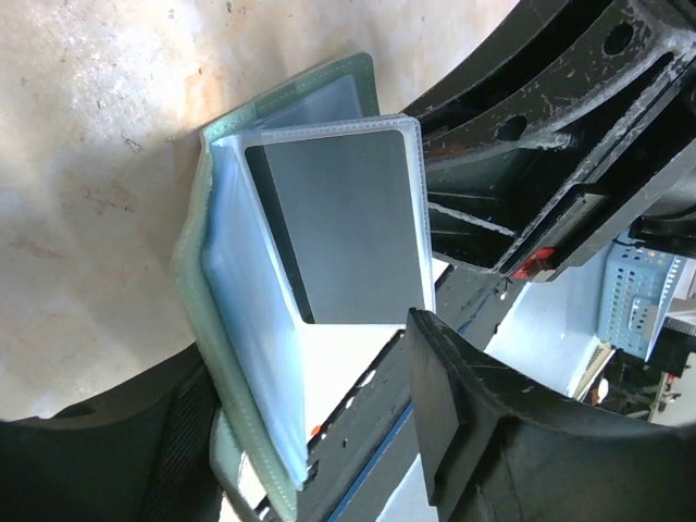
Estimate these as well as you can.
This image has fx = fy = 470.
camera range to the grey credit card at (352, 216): 16.1 cm.
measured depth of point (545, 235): 16.6 cm.
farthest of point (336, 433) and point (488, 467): Point (336, 433).
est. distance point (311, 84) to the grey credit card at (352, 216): 5.9 cm.
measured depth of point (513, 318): 45.0 cm.
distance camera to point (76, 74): 11.8 cm.
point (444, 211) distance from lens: 17.3 cm.
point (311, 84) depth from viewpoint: 18.1 cm.
